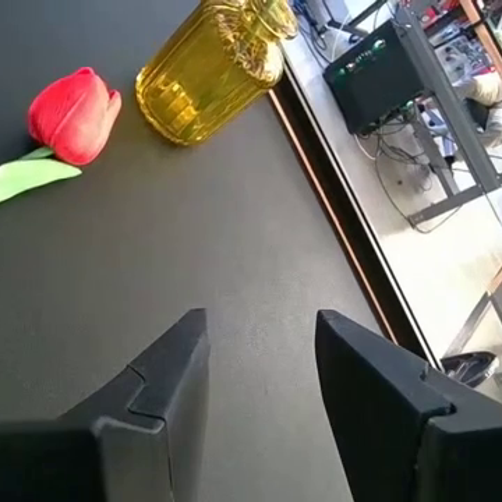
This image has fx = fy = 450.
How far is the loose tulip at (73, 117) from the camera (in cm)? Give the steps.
Actual size ≈ 4.1 cm
Opposite edges: (47, 147), (105, 83)
Apparent size = √((105 - 47)² + (147 - 83)²) = 86 px
Distance from the camera = focal length · actual size / apparent size = 450 · 4.1 / 86 = 21.5 cm
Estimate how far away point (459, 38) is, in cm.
271.9
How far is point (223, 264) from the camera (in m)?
0.280
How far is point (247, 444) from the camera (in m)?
0.238
